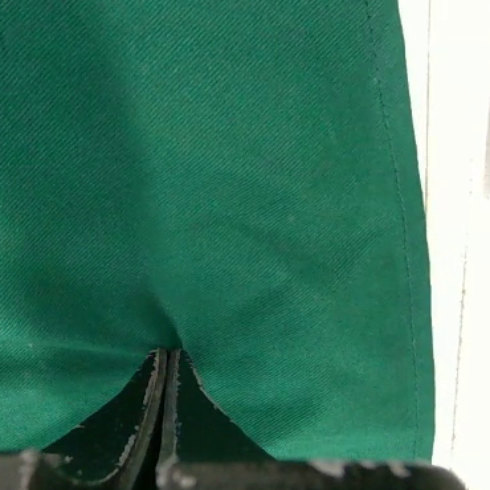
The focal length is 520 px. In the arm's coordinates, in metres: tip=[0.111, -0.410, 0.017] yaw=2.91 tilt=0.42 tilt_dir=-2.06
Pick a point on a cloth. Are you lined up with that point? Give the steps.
Cloth: at (41, 179)
Where the gripper would land: (173, 361)
Error right in the picture: about -0.030 m
Error up in the picture: about 0.054 m
Picture right, in the arm's axes = (cos(yaw), sin(yaw)) = (cos(2.91), sin(2.91)) = (-0.973, 0.230)
Picture up, in the arm's axes = (-sin(yaw), cos(yaw)) = (-0.230, -0.973)
Move = error right * picture right + error up * picture up = -0.030 * (-0.973, 0.230) + 0.054 * (-0.230, -0.973) = (0.017, -0.059) m
New position = tip + move = (0.111, -0.410) + (0.017, -0.059) = (0.128, -0.469) m
Distance to move = sqrt(0.017^2 + (-0.059)^2) = 0.061 m
Lined up (within 0.02 m)? 0.061 >= 0.02, so no
